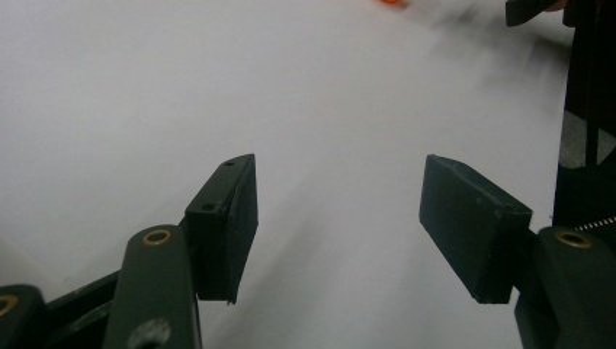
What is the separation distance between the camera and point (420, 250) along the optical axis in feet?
0.542

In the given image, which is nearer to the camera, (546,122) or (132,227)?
(132,227)

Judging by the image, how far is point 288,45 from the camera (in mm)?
248

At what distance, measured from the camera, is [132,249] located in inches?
2.55

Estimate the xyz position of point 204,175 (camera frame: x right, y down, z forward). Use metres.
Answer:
(-0.055, 0.001, 0.168)

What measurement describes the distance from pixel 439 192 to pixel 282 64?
0.173 metres

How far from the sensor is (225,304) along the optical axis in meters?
0.134

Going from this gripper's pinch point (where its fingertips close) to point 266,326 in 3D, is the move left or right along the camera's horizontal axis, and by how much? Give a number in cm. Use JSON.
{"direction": "left", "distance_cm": 2.7}

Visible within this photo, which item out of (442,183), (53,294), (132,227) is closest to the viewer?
(442,183)

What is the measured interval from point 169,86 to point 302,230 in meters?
0.127

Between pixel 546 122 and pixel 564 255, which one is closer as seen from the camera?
pixel 564 255

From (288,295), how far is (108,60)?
188 mm

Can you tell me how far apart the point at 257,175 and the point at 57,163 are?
3.95 inches

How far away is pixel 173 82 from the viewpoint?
20.3 cm

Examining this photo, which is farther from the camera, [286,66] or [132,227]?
[286,66]

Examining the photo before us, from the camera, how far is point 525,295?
0.227 feet

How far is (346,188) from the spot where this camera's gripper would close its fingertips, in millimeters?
68

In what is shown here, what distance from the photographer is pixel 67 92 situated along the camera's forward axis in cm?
18.4

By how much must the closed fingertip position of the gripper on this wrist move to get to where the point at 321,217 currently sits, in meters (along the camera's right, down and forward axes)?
(-0.003, 0.016, 0.054)

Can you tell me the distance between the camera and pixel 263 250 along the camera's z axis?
15.0 centimetres

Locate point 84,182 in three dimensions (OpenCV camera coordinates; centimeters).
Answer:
(-10.9, 0.4, 15.4)

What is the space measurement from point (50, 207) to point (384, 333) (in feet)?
0.533

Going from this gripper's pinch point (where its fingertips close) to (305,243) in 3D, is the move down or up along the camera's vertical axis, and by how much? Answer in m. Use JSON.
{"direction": "down", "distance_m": 0.028}

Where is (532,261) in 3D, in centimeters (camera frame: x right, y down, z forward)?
(4.8, 1.9, 6.6)

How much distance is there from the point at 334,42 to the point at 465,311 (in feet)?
0.708

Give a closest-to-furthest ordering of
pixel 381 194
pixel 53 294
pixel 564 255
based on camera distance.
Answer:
pixel 564 255, pixel 53 294, pixel 381 194

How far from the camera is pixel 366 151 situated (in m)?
0.199
